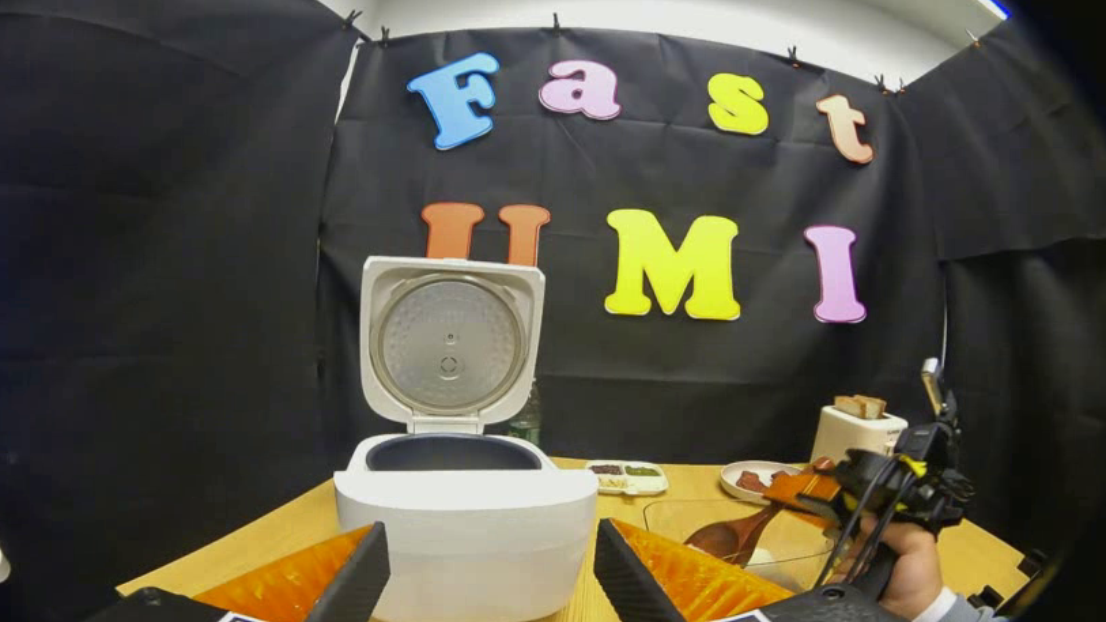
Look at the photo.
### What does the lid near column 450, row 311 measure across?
Maybe 22.3 cm.

